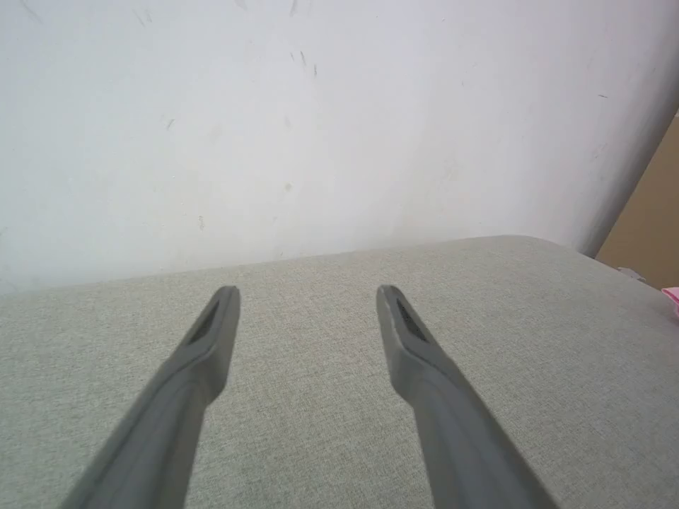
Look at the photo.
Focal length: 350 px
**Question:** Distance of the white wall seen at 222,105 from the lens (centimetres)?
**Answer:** It's about 42 centimetres away.

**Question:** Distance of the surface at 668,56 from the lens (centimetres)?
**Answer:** It's about 75 centimetres away.

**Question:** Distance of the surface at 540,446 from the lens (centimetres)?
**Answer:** It's about 21 centimetres away.

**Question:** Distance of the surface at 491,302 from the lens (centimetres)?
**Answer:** It's about 36 centimetres away.

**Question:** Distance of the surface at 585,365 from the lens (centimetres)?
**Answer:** It's about 29 centimetres away.

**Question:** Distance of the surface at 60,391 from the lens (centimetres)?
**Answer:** It's about 19 centimetres away.

